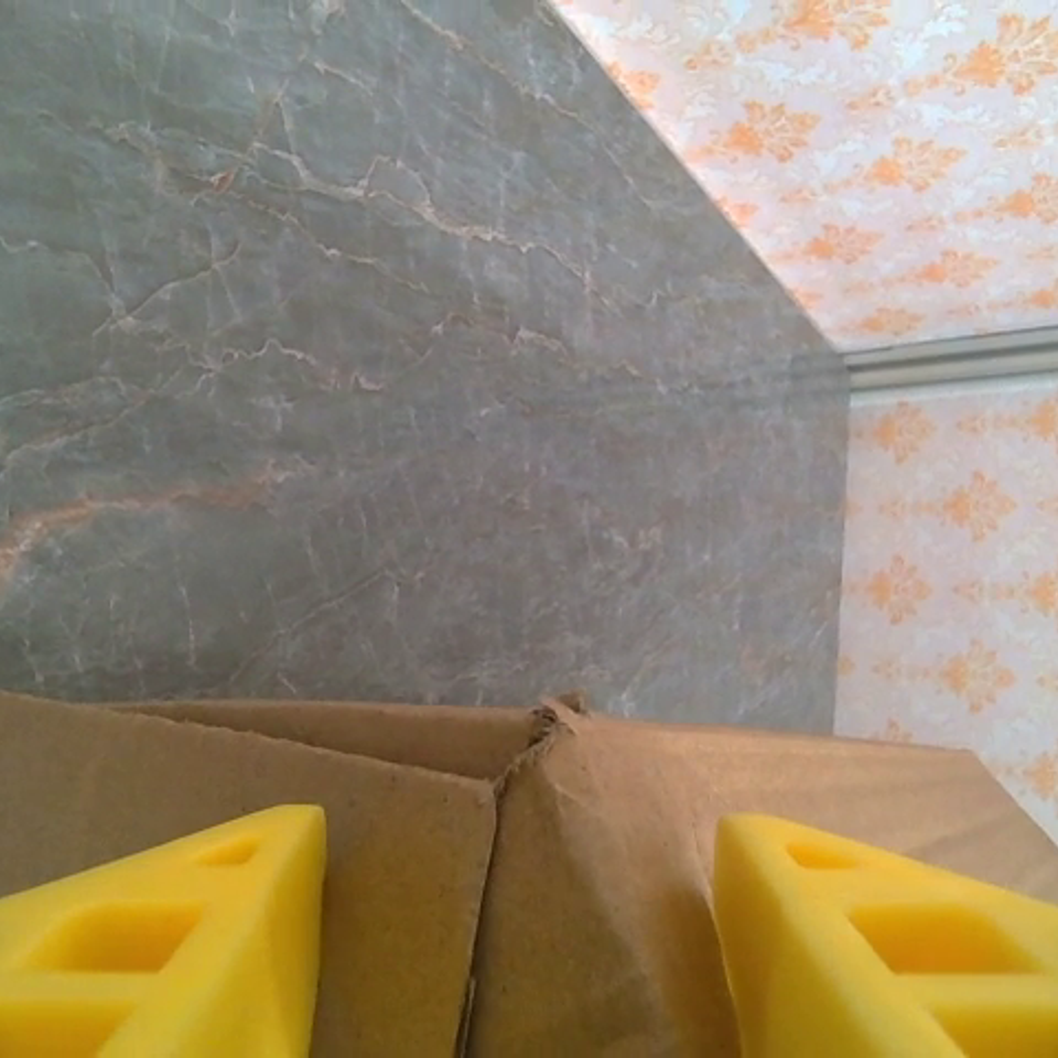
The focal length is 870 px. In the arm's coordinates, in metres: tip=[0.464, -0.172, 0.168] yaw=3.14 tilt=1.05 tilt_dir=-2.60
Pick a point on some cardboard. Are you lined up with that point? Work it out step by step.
Cardboard: at (516, 887)
Going straight down, the gripper lands at: (520, 851)
Error right in the picture ≈ -0.005 m
Error up in the picture ≈ -0.001 m
Picture right, in the arm's axes = (cos(yaw), sin(yaw)) = (cos(3.14), sin(3.14)) = (-1.000, 0.002)
Picture up, in the arm's axes = (-sin(yaw), cos(yaw)) = (-0.002, -1.000)
Move = error right · picture right + error up · picture up = -0.005 · (-1.000, 0.002) + (-0.001) · (-0.002, -1.000) = (0.005, 0.001) m
Goal = tip + move = (0.464, -0.172) + (0.005, 0.001) = (0.469, -0.171) m
Distance to move = √(0.005² + 0.001²) = 0.005 m
Lined up (within 0.02 m)? 0.005 < 0.02, so yes
